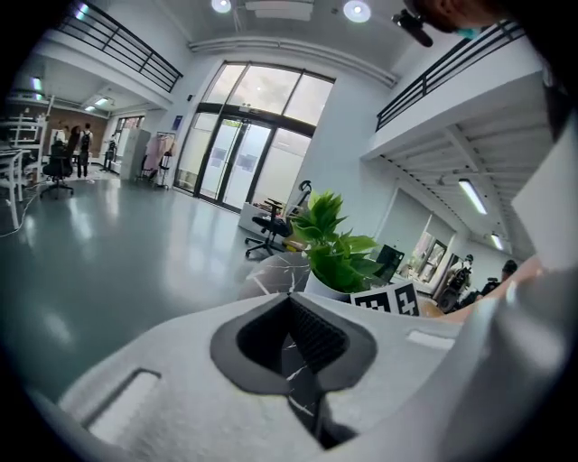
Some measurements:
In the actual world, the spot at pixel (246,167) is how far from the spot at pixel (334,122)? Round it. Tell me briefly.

Around 2.4 m, point to point.

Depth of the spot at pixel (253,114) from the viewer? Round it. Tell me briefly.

Depth: 2.8 m.

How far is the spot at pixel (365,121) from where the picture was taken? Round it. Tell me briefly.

Its depth is about 2.5 m.

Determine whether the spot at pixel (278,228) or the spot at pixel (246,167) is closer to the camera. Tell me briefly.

That's the spot at pixel (278,228).

